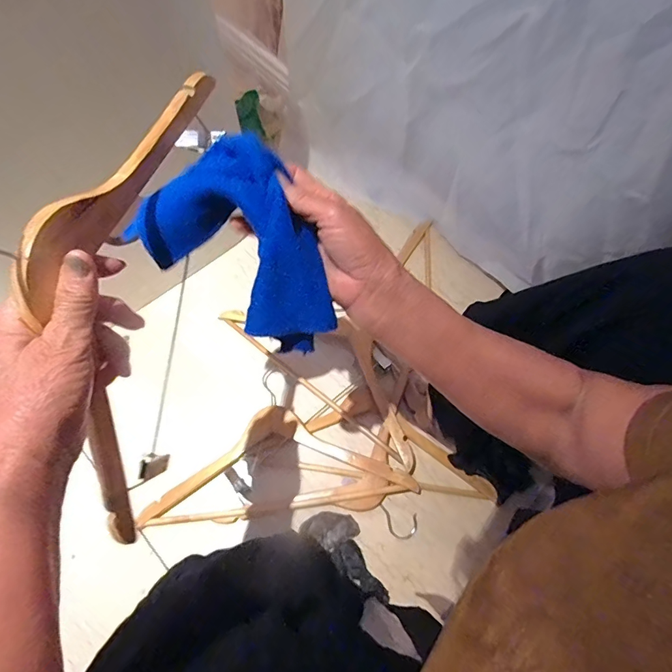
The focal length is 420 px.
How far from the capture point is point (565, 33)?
0.42 metres

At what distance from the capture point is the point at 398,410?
67.2 cm

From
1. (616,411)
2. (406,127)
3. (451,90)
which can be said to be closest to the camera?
(616,411)

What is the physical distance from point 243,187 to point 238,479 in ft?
1.53

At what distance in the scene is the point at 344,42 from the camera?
62.5cm

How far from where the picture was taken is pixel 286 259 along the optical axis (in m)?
0.32

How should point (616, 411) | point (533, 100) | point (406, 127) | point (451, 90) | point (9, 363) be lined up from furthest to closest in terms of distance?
point (406, 127) > point (451, 90) > point (533, 100) > point (616, 411) > point (9, 363)

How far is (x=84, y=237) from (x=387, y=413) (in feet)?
1.64

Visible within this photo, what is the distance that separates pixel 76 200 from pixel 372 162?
1.955 ft

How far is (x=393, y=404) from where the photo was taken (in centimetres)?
66.7

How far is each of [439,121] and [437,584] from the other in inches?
26.25

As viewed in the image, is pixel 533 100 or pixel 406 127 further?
pixel 406 127

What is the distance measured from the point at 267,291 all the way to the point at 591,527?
0.27 meters

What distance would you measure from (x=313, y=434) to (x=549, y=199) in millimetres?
479

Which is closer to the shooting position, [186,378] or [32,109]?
[32,109]

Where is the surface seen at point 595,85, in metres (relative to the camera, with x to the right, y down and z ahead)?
(0.263, -0.253, 0.426)

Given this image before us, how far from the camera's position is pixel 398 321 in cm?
32.9

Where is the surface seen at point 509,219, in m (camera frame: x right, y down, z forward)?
(0.263, -0.177, 0.639)

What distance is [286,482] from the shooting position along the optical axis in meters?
0.64

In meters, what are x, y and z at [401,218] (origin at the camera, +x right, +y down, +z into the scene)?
(0.125, -0.224, 0.804)

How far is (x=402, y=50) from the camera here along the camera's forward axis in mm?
575

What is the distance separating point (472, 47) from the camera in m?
0.51

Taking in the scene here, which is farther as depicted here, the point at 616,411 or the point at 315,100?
the point at 315,100
